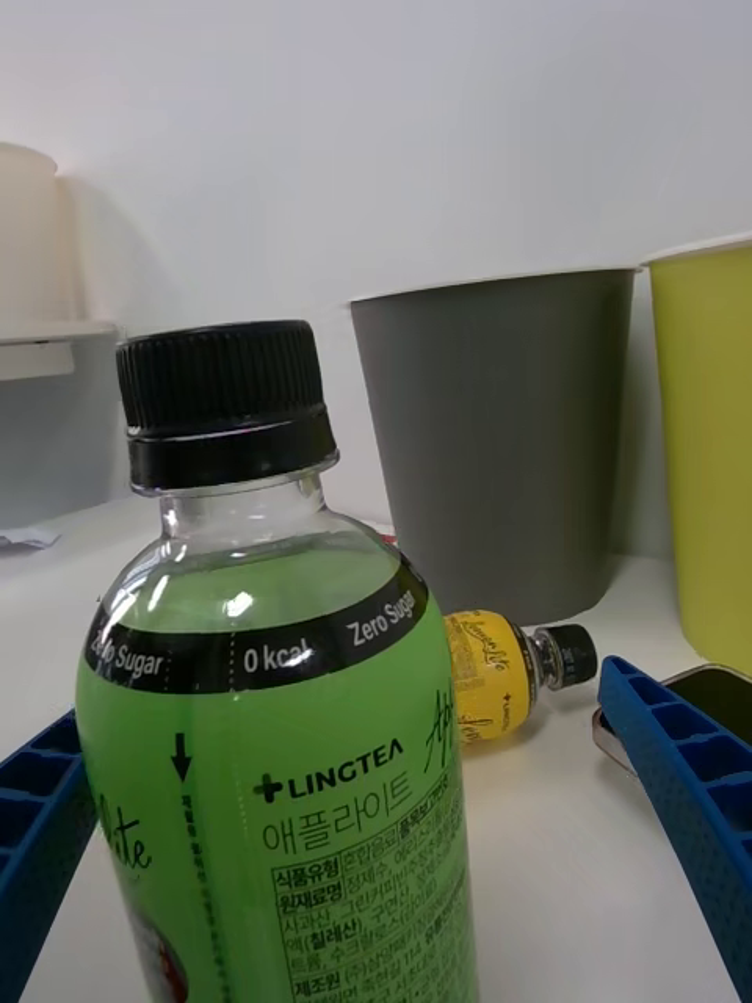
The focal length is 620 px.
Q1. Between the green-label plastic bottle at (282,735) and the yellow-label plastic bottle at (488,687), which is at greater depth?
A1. yellow-label plastic bottle

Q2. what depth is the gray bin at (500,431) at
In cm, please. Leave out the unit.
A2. 38.1

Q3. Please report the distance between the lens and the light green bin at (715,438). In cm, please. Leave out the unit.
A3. 31.3

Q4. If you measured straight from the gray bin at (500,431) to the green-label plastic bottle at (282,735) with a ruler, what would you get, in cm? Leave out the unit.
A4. 30.9

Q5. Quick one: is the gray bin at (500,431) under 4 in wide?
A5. Nope.

